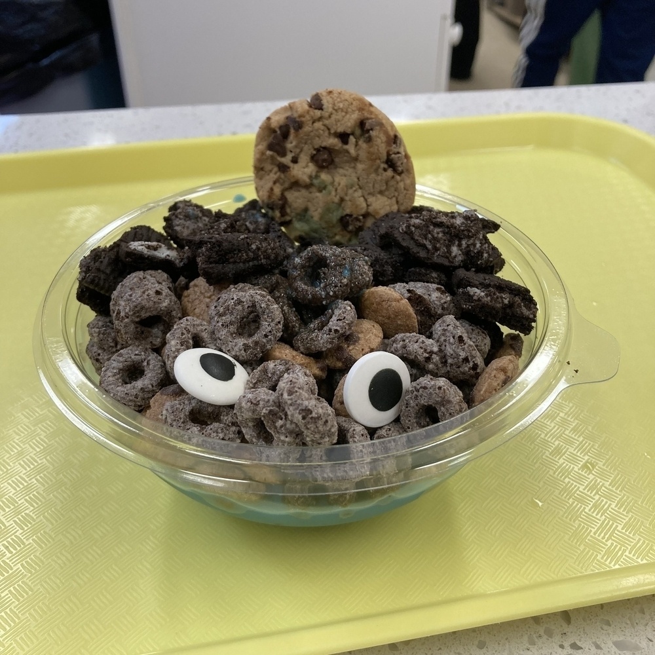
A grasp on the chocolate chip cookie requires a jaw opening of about 0.043m.
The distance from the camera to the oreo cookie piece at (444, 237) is 0.230m.
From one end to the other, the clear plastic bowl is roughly 0.119m.
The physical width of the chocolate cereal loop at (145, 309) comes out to 0.017m.
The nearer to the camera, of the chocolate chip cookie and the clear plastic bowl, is the clear plastic bowl.
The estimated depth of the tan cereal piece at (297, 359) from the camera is 0.212m.
